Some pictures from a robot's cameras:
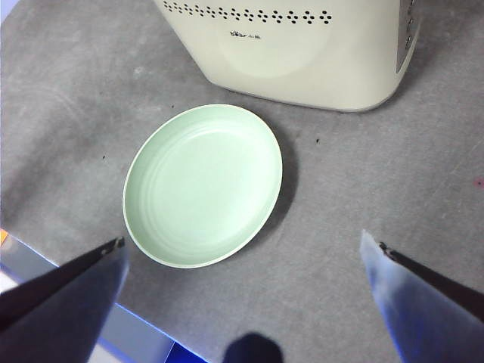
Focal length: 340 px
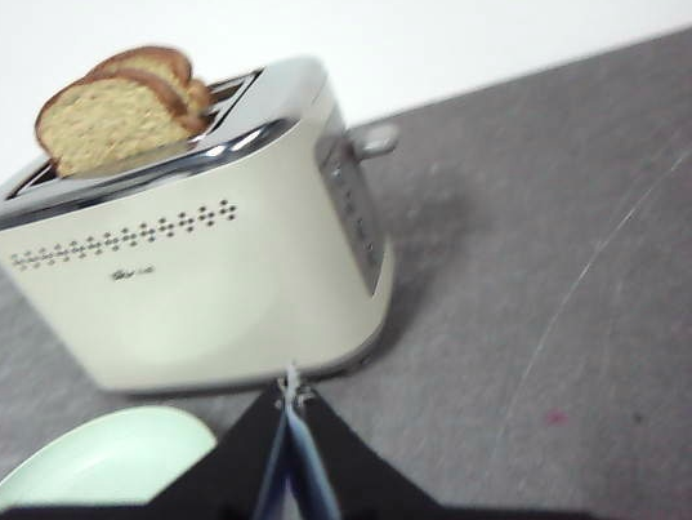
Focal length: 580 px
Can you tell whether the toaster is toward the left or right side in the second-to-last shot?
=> right
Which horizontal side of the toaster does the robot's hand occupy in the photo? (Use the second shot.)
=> right
